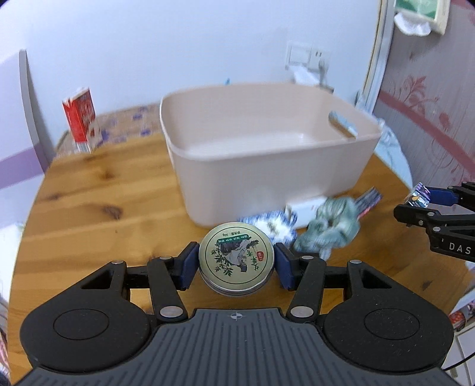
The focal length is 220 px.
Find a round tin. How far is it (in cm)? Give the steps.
Location: (236, 254)
Opposite edges: (199, 259), (273, 259)
Size in the image = 273 - 199 = 74 px
True size: about 4.5 cm
Depth = focal length * true size / size in the image = 220 * 4.5 / 74 = 13.4 cm
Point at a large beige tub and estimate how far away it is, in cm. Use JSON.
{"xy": [218, 125], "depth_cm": 37.4}
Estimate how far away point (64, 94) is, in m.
0.439
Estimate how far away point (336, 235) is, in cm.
20.8
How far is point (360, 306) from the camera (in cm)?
5.7
